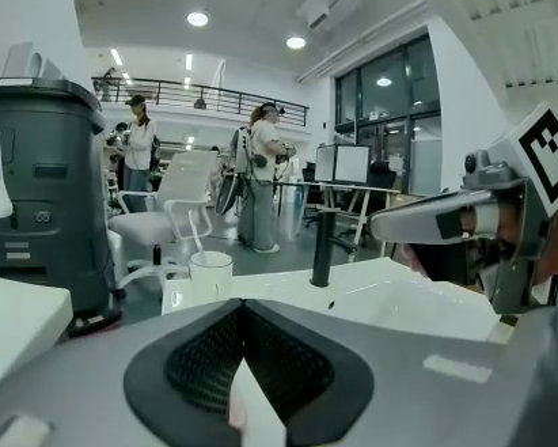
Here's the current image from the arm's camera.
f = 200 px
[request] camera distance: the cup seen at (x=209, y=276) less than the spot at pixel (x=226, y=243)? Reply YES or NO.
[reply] YES
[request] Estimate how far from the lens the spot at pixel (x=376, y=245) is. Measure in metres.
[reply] Roughly 2.75 m
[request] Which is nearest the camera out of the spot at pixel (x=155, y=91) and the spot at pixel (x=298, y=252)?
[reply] The spot at pixel (x=298, y=252)
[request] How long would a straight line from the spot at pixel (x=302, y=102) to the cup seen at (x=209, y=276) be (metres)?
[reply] Roughly 7.53 m
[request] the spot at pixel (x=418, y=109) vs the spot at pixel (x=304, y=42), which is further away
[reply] The spot at pixel (x=304, y=42)
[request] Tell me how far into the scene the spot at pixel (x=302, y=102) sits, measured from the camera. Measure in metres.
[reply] Roughly 6.44 m
